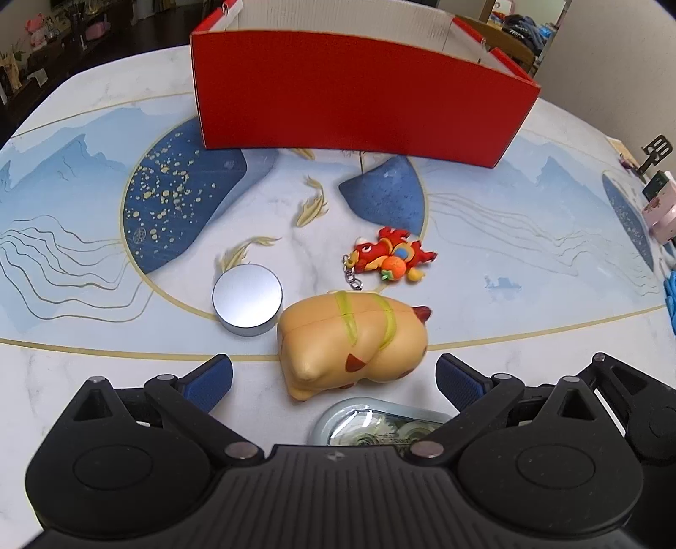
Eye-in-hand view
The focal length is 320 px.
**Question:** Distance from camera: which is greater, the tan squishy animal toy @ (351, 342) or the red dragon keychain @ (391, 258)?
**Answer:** the red dragon keychain

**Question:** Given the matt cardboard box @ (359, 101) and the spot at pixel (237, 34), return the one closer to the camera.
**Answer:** the spot at pixel (237, 34)

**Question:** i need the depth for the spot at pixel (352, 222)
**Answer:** 22.3 cm

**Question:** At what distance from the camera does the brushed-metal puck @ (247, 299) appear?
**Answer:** 16.9 cm

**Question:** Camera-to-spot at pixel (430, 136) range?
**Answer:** 24.8 cm

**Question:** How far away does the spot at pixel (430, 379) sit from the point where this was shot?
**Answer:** 17.5 cm

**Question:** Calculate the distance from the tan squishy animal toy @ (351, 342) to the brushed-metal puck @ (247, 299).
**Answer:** 6.9 cm

